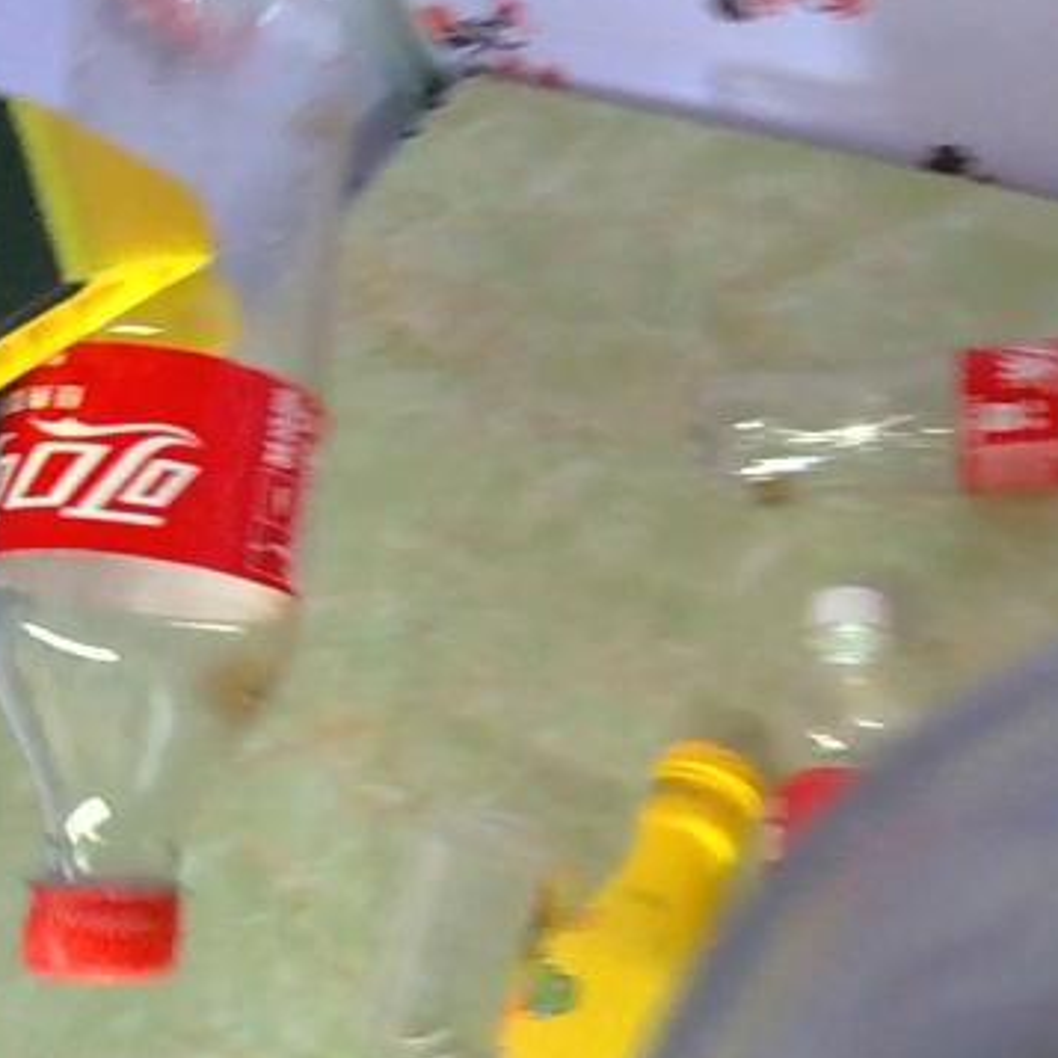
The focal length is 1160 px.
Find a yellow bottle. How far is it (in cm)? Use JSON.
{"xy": [614, 964], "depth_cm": 40.0}
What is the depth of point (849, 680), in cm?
49.6
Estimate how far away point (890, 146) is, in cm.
64.2
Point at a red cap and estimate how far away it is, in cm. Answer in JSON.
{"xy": [87, 929], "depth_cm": 22.8}
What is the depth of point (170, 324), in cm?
23.3
